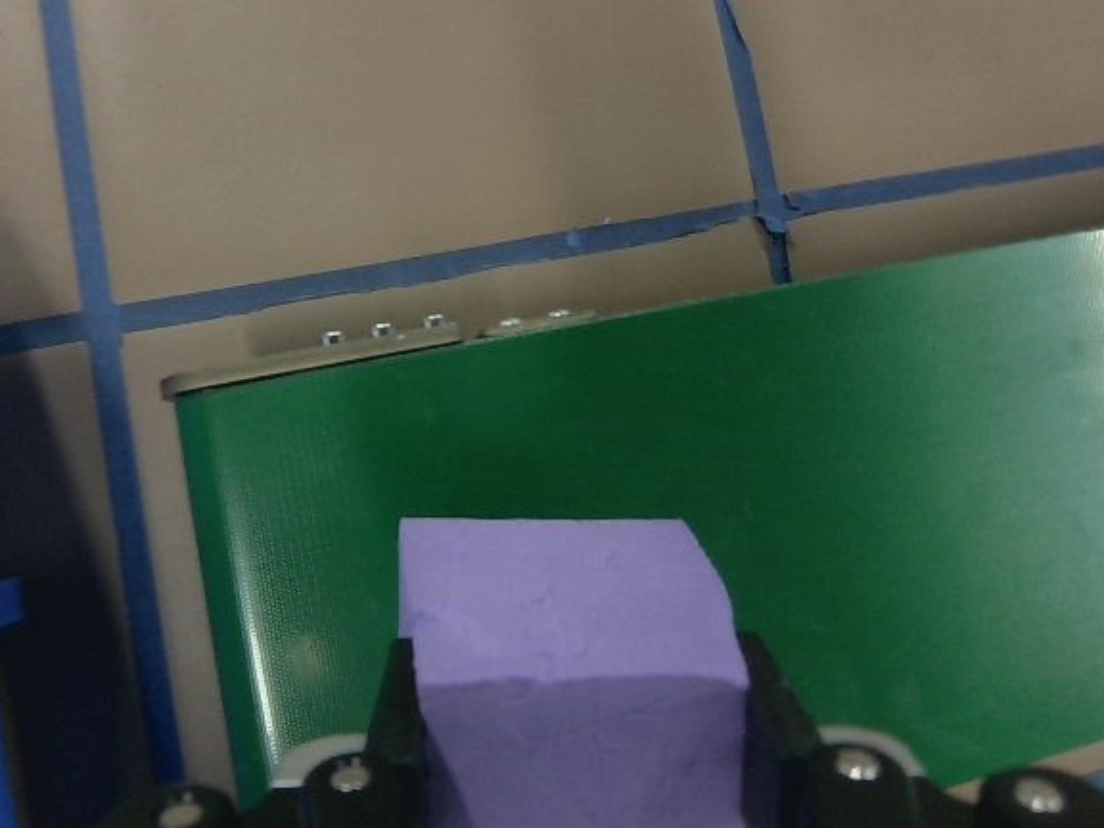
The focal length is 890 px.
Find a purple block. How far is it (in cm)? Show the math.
Position in the image: (583, 673)
Opposite edges: (416, 673), (746, 673)
Size in the image = 746 - 416 = 330 px
True size ≈ 4.9 cm
Distance from the camera = focal length × true size / size in the image = 890 × 4.9 / 330 = 13.2 cm
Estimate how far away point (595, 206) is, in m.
0.32
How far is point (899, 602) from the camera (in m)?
0.24
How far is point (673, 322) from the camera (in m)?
0.25
